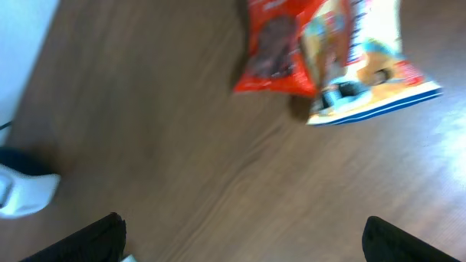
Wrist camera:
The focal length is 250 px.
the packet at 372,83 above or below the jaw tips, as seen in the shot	above
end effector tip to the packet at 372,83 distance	25 cm
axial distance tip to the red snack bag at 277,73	23 cm
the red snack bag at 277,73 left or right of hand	right
